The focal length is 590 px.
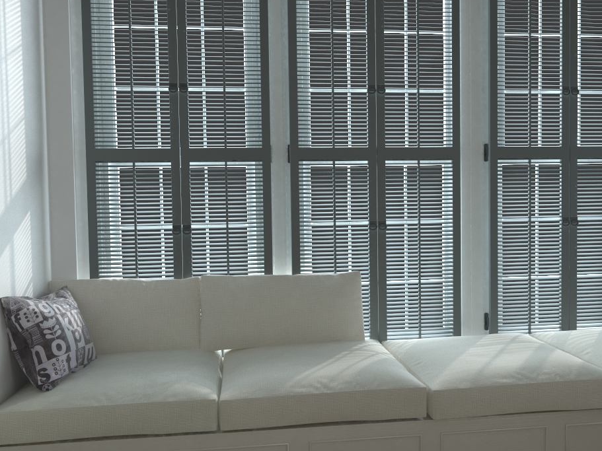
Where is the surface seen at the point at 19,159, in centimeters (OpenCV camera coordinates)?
(-114, -27, 237)

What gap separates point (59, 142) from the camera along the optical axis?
2750 mm

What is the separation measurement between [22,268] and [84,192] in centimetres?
54

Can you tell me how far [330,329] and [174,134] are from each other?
3.88 ft

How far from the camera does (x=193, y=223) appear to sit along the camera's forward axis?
282cm

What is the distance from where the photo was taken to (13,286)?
7.49 ft

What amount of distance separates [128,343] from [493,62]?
224 centimetres

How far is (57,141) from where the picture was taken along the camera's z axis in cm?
275

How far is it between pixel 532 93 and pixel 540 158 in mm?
336

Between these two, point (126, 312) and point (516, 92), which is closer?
point (126, 312)

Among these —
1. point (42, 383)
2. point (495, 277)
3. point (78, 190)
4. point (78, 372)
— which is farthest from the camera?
point (495, 277)

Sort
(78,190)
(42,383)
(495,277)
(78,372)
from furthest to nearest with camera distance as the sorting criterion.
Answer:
(495,277), (78,190), (78,372), (42,383)

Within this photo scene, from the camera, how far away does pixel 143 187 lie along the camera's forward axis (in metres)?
2.78

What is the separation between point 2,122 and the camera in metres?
2.21

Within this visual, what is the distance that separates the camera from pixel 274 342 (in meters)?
2.73

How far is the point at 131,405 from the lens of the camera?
208 centimetres

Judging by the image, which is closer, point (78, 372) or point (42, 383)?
point (42, 383)

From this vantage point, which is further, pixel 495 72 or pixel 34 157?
pixel 495 72

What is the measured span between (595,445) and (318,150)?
173 centimetres

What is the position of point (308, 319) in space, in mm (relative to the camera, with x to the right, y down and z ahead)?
(34, 441, 2737)

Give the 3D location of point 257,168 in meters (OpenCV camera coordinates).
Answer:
(-0.22, -0.28, 2.91)

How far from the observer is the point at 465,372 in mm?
2289

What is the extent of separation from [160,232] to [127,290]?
0.31 m
